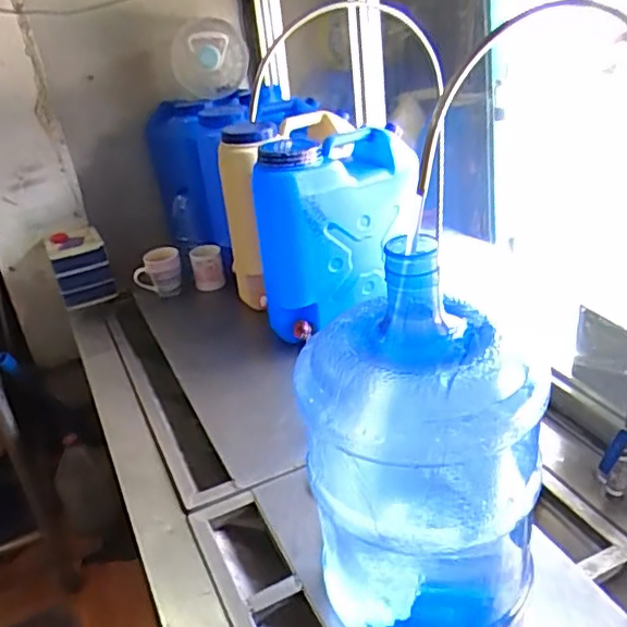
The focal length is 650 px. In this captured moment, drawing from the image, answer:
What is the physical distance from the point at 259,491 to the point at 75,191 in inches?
39.47

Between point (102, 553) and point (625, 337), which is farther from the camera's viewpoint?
point (102, 553)

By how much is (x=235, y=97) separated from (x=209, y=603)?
3.824ft

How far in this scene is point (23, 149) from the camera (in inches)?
60.06

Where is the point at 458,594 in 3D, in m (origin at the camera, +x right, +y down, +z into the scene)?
(0.170, 0.330, 0.758)

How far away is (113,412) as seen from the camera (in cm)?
125.3

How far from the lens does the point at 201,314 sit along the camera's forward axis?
1564 millimetres

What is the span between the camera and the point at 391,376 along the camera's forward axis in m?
0.60

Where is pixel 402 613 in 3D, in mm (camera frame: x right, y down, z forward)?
(95, 320, 690)

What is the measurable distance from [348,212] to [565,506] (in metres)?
0.62

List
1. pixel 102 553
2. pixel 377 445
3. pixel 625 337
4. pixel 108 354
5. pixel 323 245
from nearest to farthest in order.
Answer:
pixel 377 445
pixel 625 337
pixel 323 245
pixel 108 354
pixel 102 553

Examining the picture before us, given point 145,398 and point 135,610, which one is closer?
point 145,398

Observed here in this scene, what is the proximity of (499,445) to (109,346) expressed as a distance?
106.8 centimetres

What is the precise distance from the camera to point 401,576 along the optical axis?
661 mm

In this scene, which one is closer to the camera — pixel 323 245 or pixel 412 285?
pixel 412 285

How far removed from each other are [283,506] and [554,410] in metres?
0.48

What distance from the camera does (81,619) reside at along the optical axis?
1.48m

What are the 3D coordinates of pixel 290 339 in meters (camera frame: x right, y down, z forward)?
(-0.049, 0.053, 1.347)

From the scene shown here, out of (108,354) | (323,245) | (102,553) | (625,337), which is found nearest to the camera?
(625,337)

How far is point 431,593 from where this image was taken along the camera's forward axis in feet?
2.48

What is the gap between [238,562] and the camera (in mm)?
939

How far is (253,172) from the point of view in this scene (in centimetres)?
125.7

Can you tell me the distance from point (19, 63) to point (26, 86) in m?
0.05
